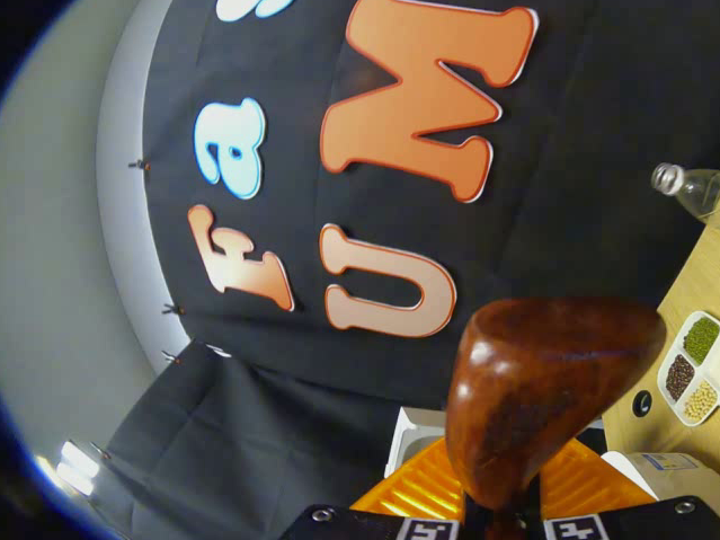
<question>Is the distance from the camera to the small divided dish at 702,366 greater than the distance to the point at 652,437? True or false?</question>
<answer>False.</answer>
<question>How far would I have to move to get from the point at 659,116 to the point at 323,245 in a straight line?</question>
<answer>0.689 metres.</answer>
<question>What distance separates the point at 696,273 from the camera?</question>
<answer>0.397 metres.</answer>
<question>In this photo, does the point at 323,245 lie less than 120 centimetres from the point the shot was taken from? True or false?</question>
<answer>True.</answer>
